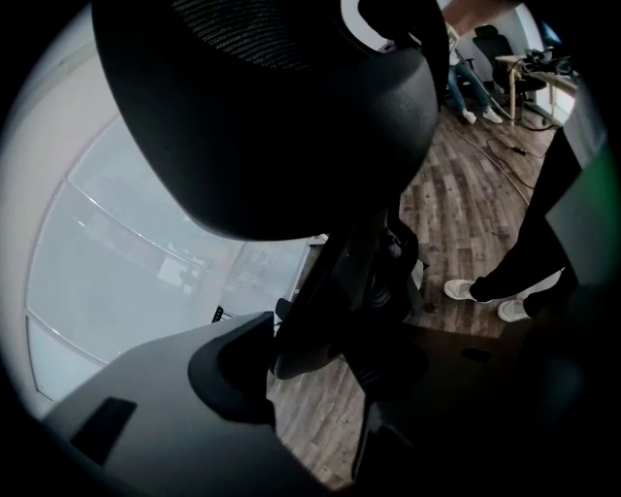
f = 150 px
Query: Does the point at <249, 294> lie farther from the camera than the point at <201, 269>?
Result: Yep.
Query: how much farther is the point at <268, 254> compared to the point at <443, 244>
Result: 20.9 inches more distance.
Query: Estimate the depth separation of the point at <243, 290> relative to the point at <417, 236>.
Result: 7.6 inches.
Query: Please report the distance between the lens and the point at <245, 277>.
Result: It's 46.7 inches away.
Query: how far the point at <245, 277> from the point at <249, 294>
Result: The distance is about 6.5 inches.
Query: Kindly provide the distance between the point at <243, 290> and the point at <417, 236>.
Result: I get 58.8 inches.
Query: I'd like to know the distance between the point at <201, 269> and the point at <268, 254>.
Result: Straight line: 23.2 inches.
